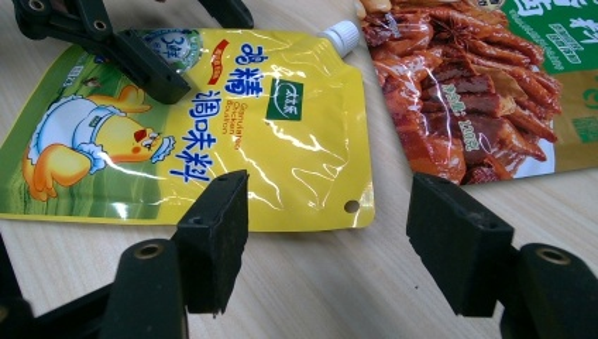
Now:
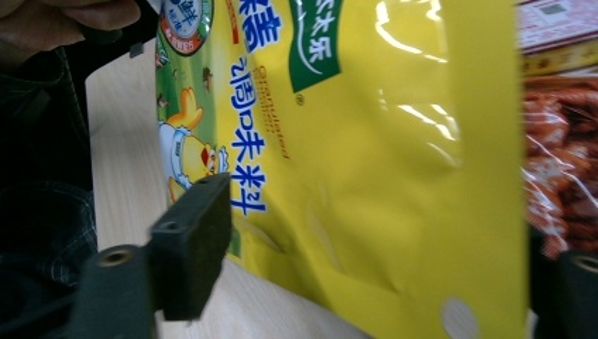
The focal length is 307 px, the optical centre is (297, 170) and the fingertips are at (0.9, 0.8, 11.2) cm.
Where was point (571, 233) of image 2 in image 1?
[424, 108]
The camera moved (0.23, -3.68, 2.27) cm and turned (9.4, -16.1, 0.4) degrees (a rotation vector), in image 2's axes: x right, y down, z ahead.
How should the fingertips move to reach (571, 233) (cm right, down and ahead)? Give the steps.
In image 1: (424, 108)
Lens distortion: small
With the camera's turn undone = (424, 108) rotated by (-9.4, 16.1, -0.4) degrees = (537, 152)
Parallax in y = 152 − 233 = -81 px
Pixels from centre = 152 − 170 = -18 px
Depth = (focal length × move down − pixels from centre × move ahead) / parallax = (307 × (-3.68) − (-18) × 2.27) / (-81) = (-1129.76 − (-40.86)) / (-81) = -1088.9 / (-81) = 13.4 cm
Right of the camera ≈ 12.1 cm
Down from the camera ≈ 2.8 cm
Offset = (right, down, depth) − fingertips = (12.1, 2.8, 13.4) − (0.9, 0.8, 11.2) = (11.2, 2.0, 2.2) cm
Between the fingers? no
